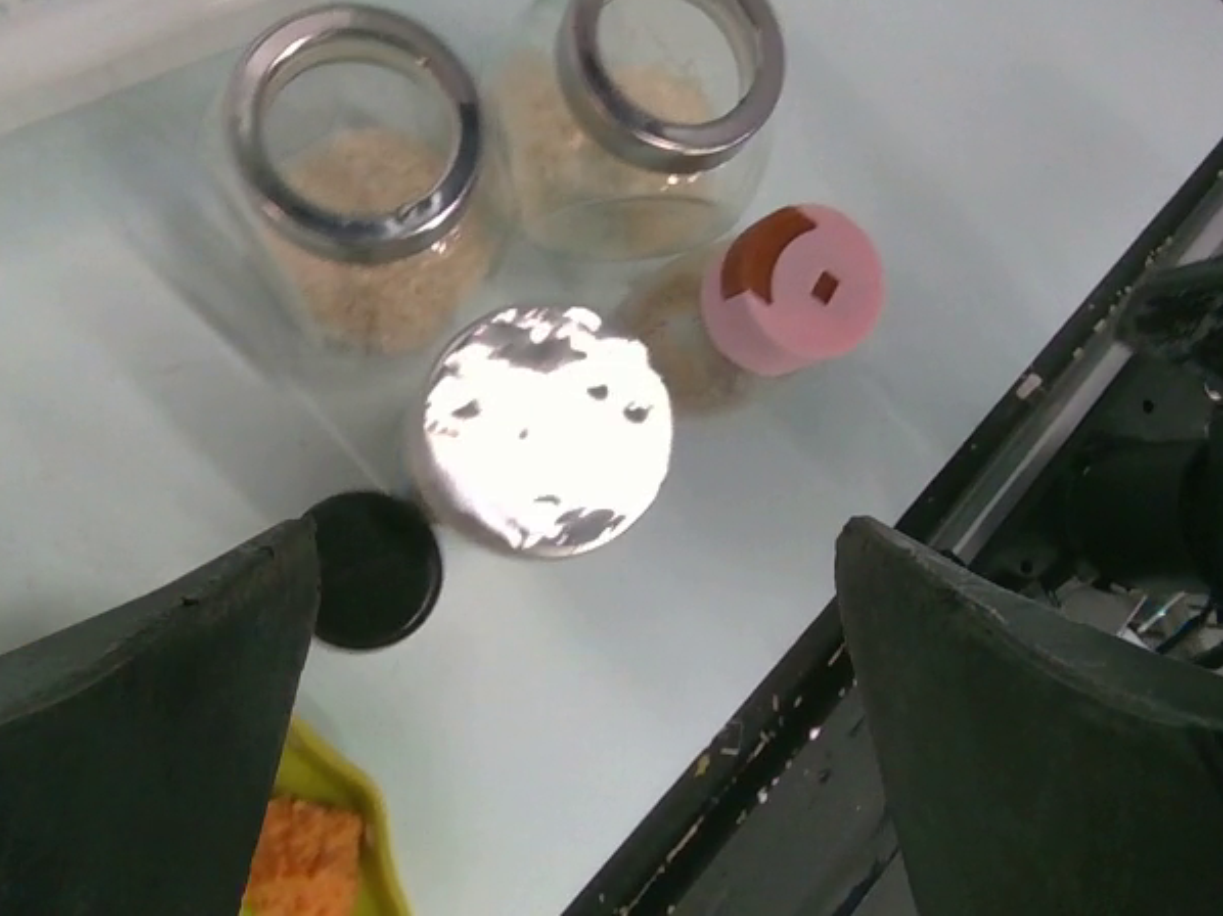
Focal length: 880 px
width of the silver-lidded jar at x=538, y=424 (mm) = 57
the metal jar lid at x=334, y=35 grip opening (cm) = 7
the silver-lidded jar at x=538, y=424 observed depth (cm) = 19
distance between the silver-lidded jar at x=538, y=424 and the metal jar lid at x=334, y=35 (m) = 0.13
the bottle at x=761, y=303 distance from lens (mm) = 255
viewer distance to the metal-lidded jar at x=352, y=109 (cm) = 24
